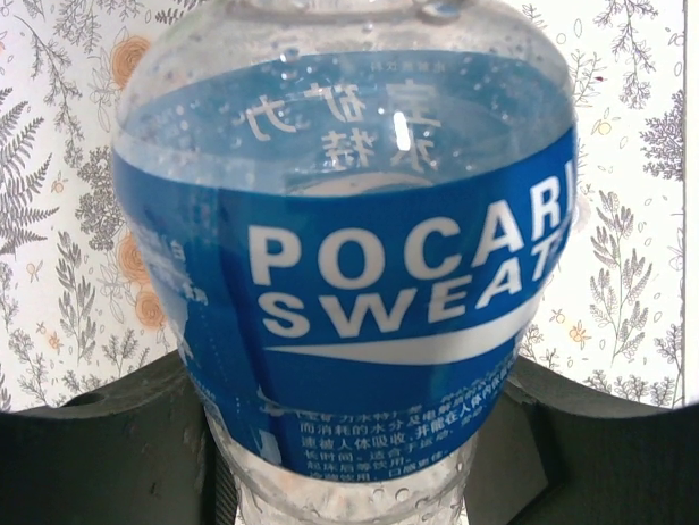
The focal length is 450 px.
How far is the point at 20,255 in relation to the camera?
36.7 centimetres

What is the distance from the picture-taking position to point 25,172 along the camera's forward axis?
0.359 m

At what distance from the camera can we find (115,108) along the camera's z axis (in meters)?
0.339

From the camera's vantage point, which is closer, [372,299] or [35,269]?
[372,299]

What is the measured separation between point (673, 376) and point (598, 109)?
176 mm

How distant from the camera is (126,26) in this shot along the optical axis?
332 millimetres

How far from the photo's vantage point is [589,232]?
285 millimetres

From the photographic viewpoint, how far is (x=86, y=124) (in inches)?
13.59

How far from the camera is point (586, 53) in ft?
0.907

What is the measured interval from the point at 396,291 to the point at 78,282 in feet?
1.271

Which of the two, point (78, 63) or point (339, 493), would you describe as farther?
point (78, 63)

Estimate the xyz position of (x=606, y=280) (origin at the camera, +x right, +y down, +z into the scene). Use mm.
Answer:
(166, 11, 286)

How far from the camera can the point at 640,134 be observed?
0.275 meters

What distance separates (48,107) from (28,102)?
0.062 feet

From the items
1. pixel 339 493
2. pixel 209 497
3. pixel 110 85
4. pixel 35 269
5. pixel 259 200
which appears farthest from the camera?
pixel 35 269

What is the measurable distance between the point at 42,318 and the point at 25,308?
19 millimetres

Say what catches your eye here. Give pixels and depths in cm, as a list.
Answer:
- blue-label bottle (351,260): 4.2 cm
- floral-patterned table (55,158): 35.3 cm

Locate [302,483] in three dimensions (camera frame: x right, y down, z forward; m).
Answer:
(-0.006, 0.030, 0.061)
